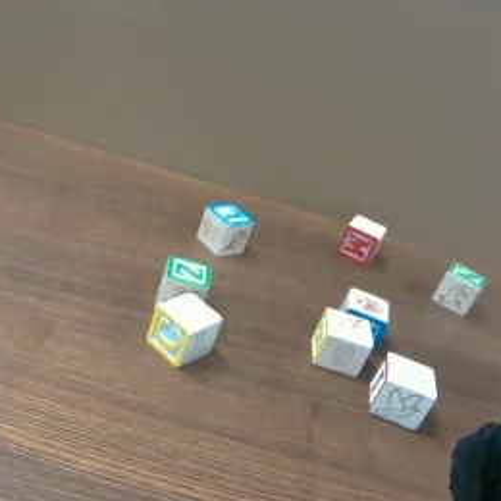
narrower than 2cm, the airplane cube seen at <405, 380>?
no
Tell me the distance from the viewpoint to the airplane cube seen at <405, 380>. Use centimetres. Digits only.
37.5
